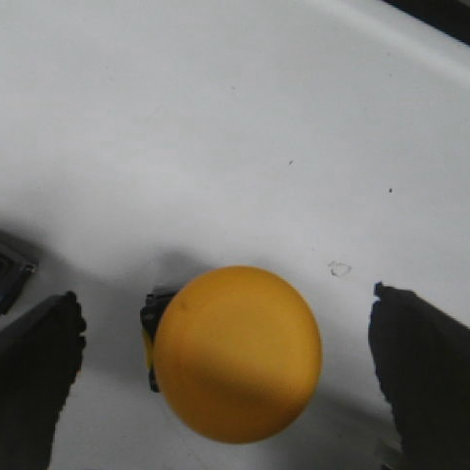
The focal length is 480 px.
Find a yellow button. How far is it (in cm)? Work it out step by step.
Location: (237, 348)
Endpoints: (237, 266), (237, 442)
Size in the image = 442 - 266 = 176 px
Physical size: about 3.8 cm
Distance = focal length * physical size / size in the image = 480 * 3.8 / 176 = 10.4 cm
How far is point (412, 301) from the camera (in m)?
0.101
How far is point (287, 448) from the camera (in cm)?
18.1
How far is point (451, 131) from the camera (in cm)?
21.4
